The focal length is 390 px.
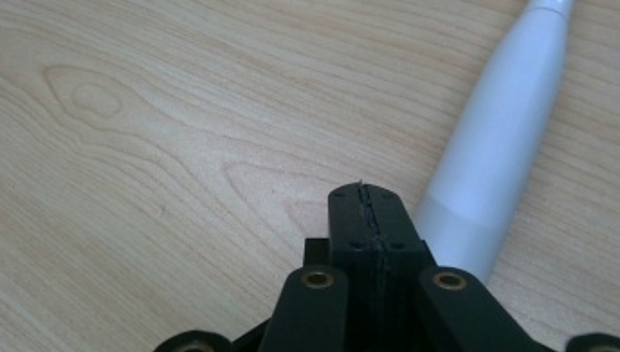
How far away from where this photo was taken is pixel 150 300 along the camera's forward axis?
5.01 inches

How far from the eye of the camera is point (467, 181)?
11.0 cm

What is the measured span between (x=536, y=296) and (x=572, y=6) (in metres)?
0.112

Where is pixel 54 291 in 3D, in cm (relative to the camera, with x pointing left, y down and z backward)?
(8.6, 3.9, -13.3)

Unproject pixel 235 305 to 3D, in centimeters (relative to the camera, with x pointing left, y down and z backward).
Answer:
(2.3, 4.1, -12.3)

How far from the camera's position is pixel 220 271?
127 millimetres

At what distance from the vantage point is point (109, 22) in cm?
17.9

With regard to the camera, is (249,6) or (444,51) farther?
(249,6)

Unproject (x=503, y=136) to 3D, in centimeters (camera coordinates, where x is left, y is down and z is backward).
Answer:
(-5.5, -1.1, -11.0)

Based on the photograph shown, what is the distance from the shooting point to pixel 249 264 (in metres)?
0.127

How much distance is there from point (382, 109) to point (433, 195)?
4.4 cm

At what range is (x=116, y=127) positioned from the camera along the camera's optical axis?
15.6cm

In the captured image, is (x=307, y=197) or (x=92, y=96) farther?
(x=92, y=96)

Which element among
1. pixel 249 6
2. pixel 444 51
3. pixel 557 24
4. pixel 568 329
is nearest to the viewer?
pixel 568 329

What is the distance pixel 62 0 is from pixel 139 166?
4.02 inches

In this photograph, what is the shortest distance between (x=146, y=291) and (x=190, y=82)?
0.081 metres

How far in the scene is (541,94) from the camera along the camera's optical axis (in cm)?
11.6

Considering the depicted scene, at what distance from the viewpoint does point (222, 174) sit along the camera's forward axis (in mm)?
141

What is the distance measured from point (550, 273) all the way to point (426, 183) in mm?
46

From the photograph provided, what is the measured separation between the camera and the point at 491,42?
0.479 feet

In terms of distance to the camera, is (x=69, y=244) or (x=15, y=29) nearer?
(x=69, y=244)

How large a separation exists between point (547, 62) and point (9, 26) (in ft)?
0.734

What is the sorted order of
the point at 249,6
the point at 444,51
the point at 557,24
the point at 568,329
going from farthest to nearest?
the point at 249,6
the point at 444,51
the point at 557,24
the point at 568,329
